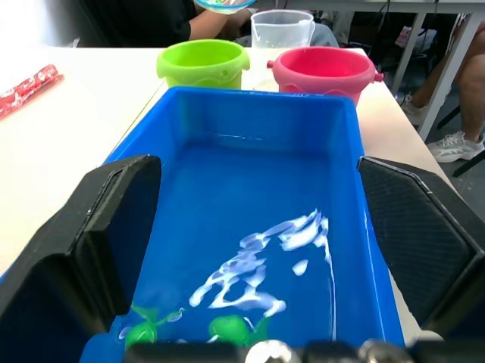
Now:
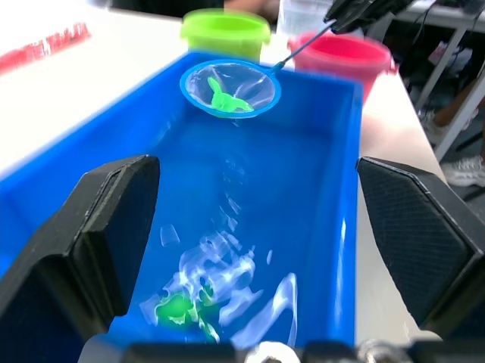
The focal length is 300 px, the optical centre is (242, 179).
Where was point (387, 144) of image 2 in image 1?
[382, 147]
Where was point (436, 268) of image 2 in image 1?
on the gripper
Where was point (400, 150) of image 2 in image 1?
[396, 152]
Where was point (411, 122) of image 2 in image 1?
[400, 120]
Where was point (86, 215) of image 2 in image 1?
on the gripper
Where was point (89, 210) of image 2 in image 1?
on the gripper
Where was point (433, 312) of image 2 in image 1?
on the gripper
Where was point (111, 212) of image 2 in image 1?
on the gripper
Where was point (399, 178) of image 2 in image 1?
on the gripper
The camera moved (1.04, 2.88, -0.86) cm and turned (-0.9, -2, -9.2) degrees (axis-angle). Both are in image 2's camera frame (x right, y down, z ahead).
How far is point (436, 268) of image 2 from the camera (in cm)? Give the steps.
In image 1: it moves with the camera, so can't triangulate
Depth by eye ≈ 6.2 cm
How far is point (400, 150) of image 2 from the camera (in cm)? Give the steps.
In image 1: (396, 152)
Lens distortion: small
Corrected for the turn = (396, 152) rotated by (0.9, 2, 9.2) degrees = (412, 173)
Parallax in y = 173 - 150 = 23 px
Pixels from centre = 173 - 179 = -6 px
Depth = (focal length * move down - pixels from centre * move ahead) / parallax = (300 * 2.88 - (-6) * (-0.86)) / 23 = (864 - 5.16) / 23 = 858.84 / 23 = 37.3 cm
